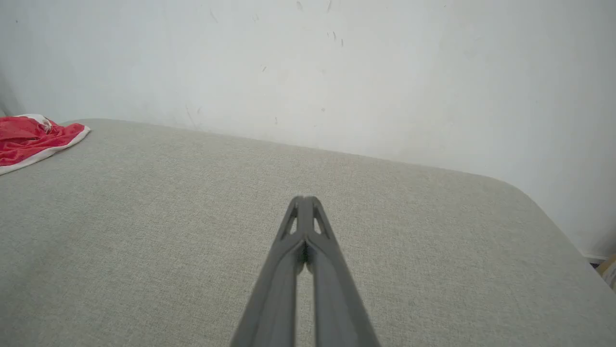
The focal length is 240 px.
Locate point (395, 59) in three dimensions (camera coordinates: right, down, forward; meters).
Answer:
(0.185, -0.280, 0.499)

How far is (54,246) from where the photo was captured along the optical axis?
0.250 m

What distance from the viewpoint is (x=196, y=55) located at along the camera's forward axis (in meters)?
0.578

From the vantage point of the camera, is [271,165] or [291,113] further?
[291,113]

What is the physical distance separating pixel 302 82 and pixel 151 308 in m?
0.527

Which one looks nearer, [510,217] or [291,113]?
[510,217]

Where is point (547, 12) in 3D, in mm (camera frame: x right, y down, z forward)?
(440, -327, 401)

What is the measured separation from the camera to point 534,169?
0.567 metres

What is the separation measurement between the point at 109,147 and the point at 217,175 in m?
0.245

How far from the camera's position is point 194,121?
0.689 metres

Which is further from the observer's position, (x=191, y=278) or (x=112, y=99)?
(x=112, y=99)

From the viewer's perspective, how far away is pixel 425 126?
0.565 m

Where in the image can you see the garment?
(34, 140)

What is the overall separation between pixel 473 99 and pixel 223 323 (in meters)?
0.622

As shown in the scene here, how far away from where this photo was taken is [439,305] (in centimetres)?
22.7

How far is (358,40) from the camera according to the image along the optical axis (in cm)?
49.4

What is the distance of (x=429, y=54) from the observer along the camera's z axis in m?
0.482

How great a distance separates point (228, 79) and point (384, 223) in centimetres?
52.9
